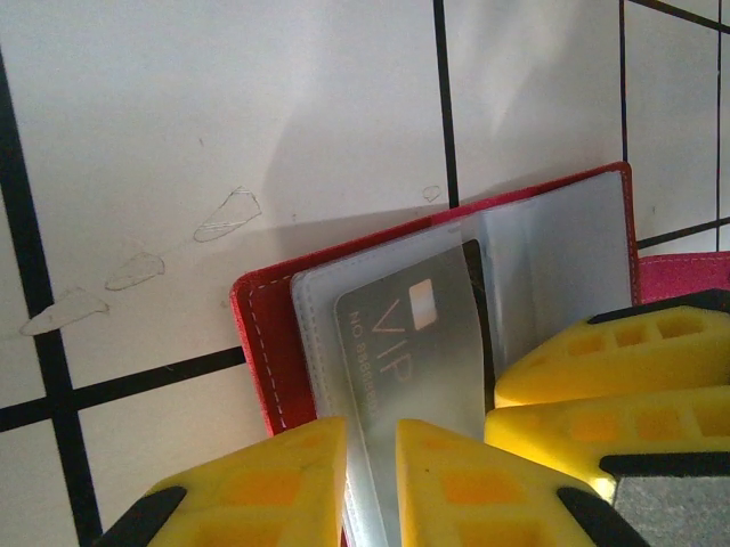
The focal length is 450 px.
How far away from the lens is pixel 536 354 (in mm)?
134

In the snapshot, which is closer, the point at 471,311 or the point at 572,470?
the point at 572,470

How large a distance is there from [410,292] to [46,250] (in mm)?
72

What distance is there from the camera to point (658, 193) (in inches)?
7.88

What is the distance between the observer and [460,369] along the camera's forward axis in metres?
0.120

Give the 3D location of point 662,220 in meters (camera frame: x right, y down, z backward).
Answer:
(0.136, -0.025, -0.204)

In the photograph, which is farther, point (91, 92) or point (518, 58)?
point (518, 58)

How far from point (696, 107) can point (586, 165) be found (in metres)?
0.103

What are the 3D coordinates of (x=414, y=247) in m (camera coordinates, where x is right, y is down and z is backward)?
(0.012, -0.007, -0.108)

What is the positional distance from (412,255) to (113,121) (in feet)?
0.219

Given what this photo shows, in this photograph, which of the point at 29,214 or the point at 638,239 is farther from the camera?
the point at 638,239

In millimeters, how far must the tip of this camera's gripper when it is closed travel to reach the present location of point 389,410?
11

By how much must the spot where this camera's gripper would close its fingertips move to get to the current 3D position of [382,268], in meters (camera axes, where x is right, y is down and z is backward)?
(0.003, -0.036, -0.007)

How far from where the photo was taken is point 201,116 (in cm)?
8.8

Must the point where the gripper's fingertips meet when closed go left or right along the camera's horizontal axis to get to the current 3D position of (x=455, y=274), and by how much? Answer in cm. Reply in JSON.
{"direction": "right", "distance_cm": 2.3}

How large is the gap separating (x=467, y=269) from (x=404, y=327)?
0.028 meters

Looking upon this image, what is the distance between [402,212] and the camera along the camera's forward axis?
118 millimetres

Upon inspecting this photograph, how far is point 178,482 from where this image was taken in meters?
0.066

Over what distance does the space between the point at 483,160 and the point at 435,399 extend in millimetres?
71

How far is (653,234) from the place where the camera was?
7.86 inches

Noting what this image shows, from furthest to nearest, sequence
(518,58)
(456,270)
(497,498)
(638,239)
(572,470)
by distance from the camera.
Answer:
1. (638,239)
2. (518,58)
3. (456,270)
4. (572,470)
5. (497,498)

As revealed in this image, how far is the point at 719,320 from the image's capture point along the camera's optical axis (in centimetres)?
11.4

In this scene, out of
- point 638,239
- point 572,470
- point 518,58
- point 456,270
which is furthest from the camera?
point 638,239

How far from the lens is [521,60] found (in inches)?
5.59

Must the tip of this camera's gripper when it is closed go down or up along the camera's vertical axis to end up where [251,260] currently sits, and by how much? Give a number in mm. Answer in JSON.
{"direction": "up", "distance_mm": 38}

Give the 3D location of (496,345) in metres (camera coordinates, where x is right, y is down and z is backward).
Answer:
(0.039, 0.020, -0.131)

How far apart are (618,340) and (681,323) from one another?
0.63 inches
